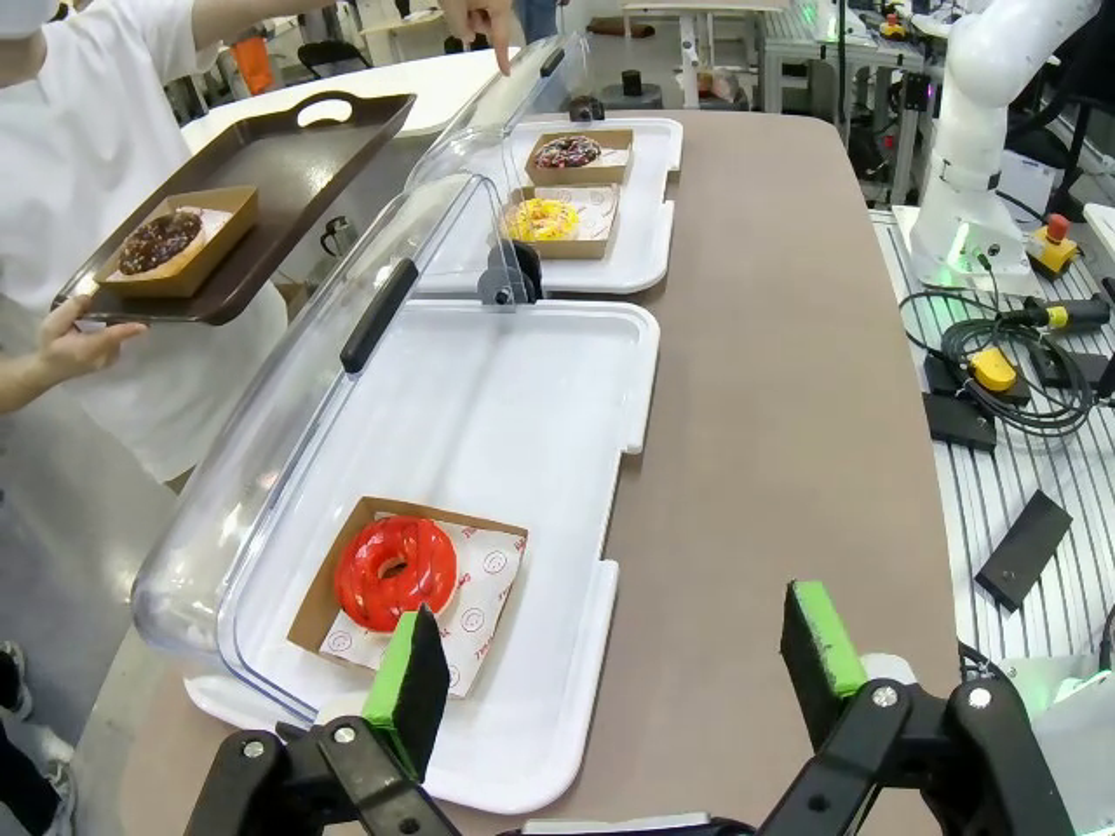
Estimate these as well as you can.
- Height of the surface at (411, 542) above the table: 4cm
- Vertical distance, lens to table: 41cm
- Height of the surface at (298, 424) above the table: 19cm
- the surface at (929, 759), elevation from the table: 30cm
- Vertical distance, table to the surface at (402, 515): 4cm
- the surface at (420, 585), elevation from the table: 4cm
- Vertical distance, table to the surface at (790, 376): 0cm
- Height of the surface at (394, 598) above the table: 4cm
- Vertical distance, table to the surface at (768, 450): 0cm
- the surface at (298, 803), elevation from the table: 30cm
